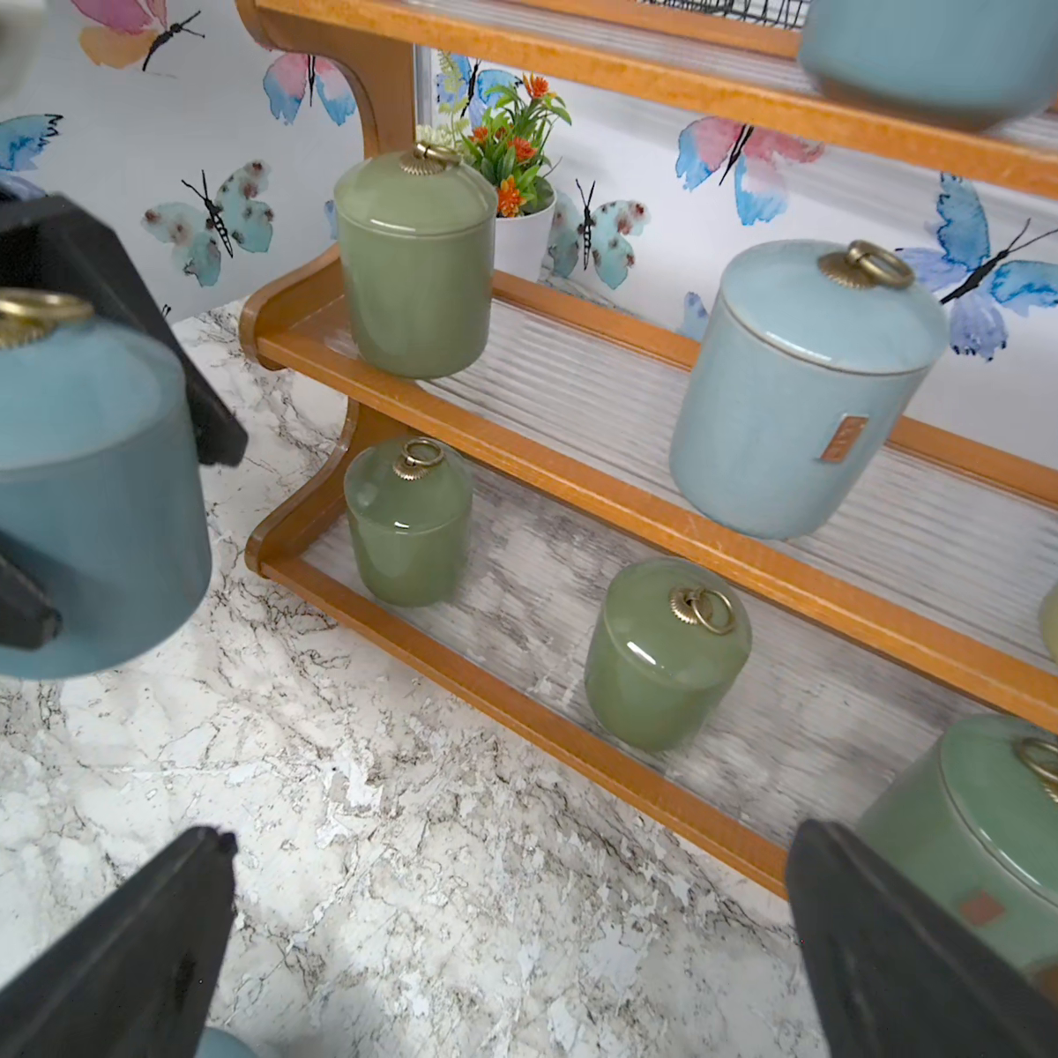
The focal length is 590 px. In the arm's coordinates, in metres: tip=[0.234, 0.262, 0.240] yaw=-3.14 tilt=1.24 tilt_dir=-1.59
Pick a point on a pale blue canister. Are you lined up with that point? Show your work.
Pale blue canister: at (965, 63)
Where the gripper would land, going straight down: (459, 1045)
Offset right in the image: about 0.114 m
Offset up in the image: about 0.160 m
Image right, in the arm's axes = (cos(yaw), sin(yaw)) = (cos(-3.14), sin(-3.14)) = (-1.000, -0.002)
Image up, in the arm's axes = (-sin(yaw), cos(yaw)) = (0.002, -1.000)
Move = offset right * image right + offset up * image up = 0.114 * (-1.000, -0.002) + 0.160 * (0.002, -1.000) = (-0.114, -0.160) m
New position = tip + move = (0.234, 0.262) + (-0.114, -0.160) = (0.120, 0.102) m
Length of the move = sqrt((-0.114)^2 + (-0.160)^2) = 0.196 m
Lined up (within 0.02 m)? 0.196 >= 0.02, so no
